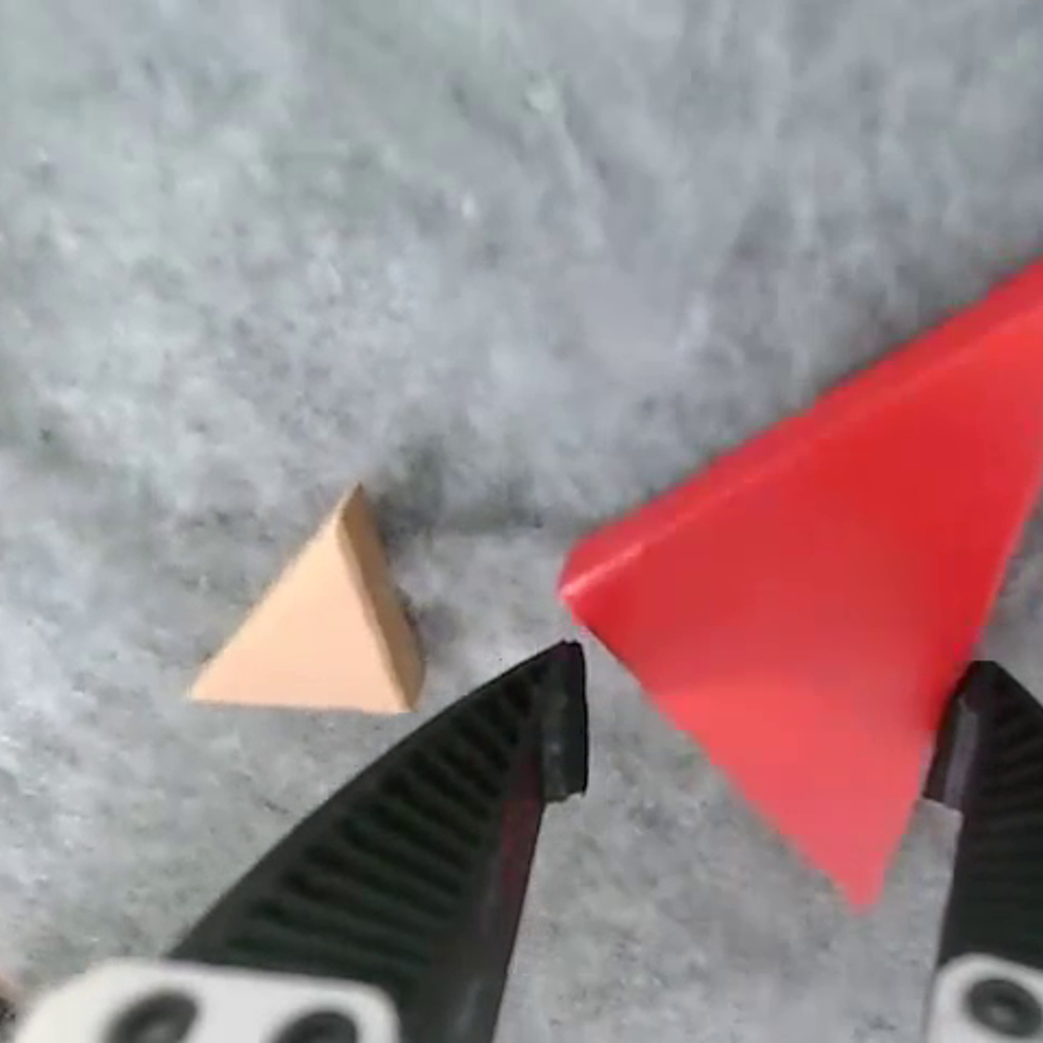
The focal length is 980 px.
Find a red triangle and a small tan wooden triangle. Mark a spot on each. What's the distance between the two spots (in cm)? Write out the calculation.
Red triangle: pixel (798, 598), depth ~ 11.2 cm
Small tan wooden triangle: pixel (329, 642), depth ~ 13.1 cm
Gap in the image plane ~ 6.1 cm
Depth gap = 13.1 - 11.2 = 1.9 cm
Straight-line distance = sqrt(gap in the image plane**2 + depth gap**2) = sqrt(6.1**2 + 1.9**2) = 6.4 cm
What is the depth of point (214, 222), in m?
0.112
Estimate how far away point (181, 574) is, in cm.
14.3
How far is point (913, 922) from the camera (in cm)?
15.7
